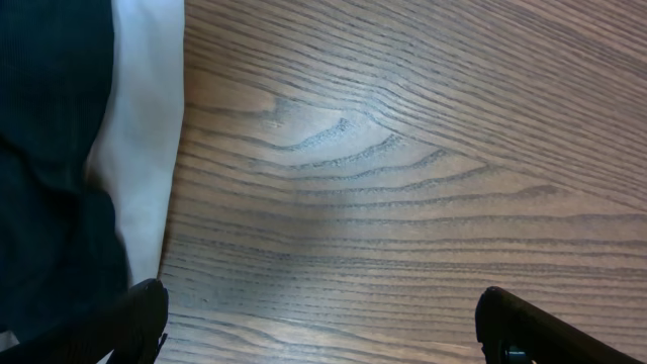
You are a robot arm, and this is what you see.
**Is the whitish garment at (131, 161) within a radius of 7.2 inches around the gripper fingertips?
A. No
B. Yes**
B. Yes

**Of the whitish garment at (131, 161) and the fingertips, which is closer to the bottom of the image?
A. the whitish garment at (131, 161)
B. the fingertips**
B. the fingertips

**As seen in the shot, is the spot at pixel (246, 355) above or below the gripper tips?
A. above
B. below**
B. below

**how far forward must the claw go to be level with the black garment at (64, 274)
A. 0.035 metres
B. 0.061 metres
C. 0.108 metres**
A. 0.035 metres

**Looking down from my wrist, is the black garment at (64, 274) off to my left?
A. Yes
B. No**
A. Yes

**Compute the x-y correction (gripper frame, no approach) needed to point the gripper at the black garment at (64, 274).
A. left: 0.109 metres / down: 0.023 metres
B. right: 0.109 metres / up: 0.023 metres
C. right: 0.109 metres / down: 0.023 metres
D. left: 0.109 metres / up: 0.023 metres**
A. left: 0.109 metres / down: 0.023 metres

